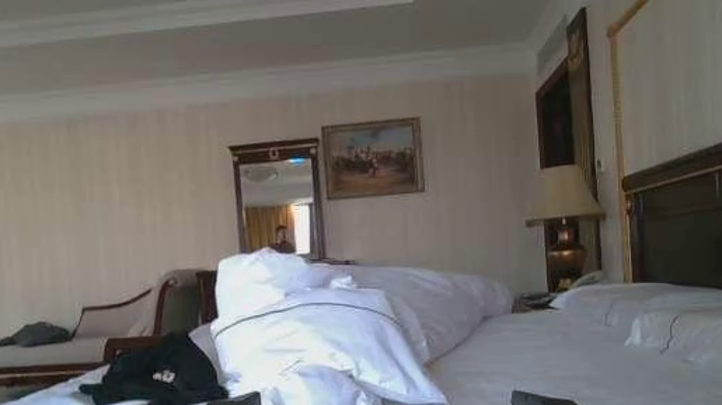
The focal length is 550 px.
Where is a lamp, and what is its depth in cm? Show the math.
Pixel: (561, 198)
Endpoints: (542, 170), (585, 260)
Size in pixels = √((585 - 542)² + (260 - 170)²) = 100 px
Real size ≈ 56.3 cm
Depth = focal length · real size / size in pixels = 550 · 56.3 / 100 = 309.6 cm
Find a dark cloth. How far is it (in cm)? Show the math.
Pixel: (168, 373)
Endpoints: (79, 388), (210, 363)
Size in pixels = √((210 - 79)² + (388 - 363)²) = 133 px
Real size ≈ 28.9 cm
Depth = focal length · real size / size in pixels = 550 · 28.9 / 133 = 119.5 cm
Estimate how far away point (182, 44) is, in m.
3.797
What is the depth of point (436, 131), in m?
4.403
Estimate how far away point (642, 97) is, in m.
2.551
